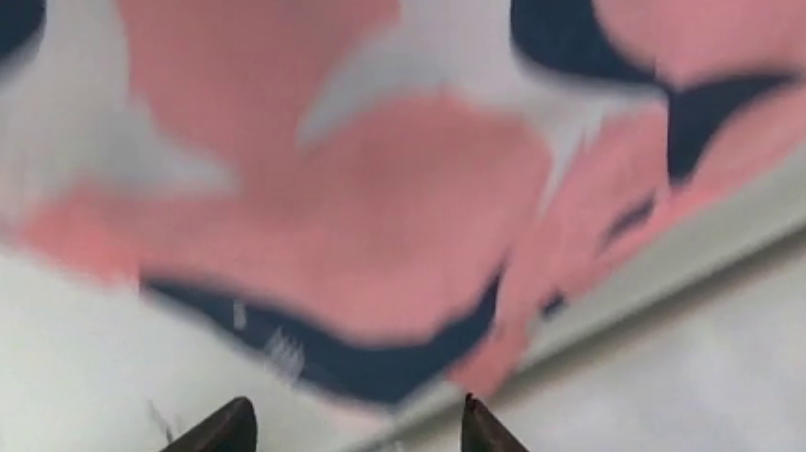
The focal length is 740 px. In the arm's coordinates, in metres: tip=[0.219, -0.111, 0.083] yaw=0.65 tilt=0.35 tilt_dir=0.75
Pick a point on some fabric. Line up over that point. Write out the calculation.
Fabric: pixel (356, 114)
Where the gripper would land: (267, 188)
Gap right in the picture ≈ 0.025 m
Gap up in the picture ≈ 0.018 m
Picture right, in the arm's axes = (cos(yaw), sin(yaw)) = (cos(0.65), sin(0.65)) = (0.796, 0.605)
Picture up, in the arm's axes = (-sin(yaw), cos(yaw)) = (-0.605, 0.796)
Move = gap right × picture right + gap up × picture up = 0.025 × (0.796, 0.605) + 0.018 × (-0.605, 0.796) = (0.009, 0.029) m
Target = tip + move = (0.219, -0.111) + (0.009, 0.029) = (0.228, -0.082) m
Distance to move = √(0.009² + 0.029²) = 0.030 m
Lined up to begin with (within 0.02 m)? 0.030 ≥ 0.02, so no
